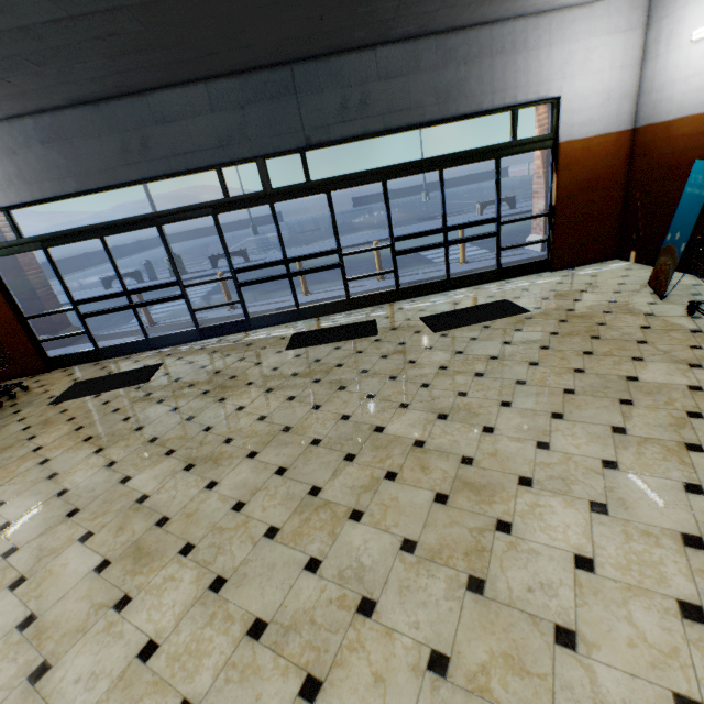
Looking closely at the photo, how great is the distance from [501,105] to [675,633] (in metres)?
6.75

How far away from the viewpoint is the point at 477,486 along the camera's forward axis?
8.50 feet

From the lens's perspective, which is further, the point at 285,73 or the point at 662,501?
the point at 285,73

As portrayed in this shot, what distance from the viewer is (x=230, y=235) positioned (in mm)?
44688

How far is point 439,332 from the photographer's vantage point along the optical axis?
5242 millimetres

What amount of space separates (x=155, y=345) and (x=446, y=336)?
5554mm

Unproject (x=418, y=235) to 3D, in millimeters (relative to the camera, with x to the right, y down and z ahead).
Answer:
(1219, -2126, 6449)

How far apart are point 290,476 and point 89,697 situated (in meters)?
1.64

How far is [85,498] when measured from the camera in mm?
3266

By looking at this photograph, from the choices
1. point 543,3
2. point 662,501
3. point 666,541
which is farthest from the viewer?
point 543,3

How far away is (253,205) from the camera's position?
6.08 m

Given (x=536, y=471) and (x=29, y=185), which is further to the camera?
(x=29, y=185)

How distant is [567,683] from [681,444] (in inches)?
77.9

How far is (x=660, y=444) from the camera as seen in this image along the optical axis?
8.64ft

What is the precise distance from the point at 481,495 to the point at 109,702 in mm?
2400

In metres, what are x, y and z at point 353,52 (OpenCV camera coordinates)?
(0.02, -4.49, 5.28)

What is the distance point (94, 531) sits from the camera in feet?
9.42

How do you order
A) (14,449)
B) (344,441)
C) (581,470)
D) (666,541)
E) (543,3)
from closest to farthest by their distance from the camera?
(666,541) → (581,470) → (344,441) → (14,449) → (543,3)

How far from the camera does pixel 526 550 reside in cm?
211

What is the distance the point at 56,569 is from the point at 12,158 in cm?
623

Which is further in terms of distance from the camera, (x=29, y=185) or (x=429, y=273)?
(x=429, y=273)

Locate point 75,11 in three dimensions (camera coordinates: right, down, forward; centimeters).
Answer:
(-249, -306, 316)

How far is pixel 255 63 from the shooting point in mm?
5031
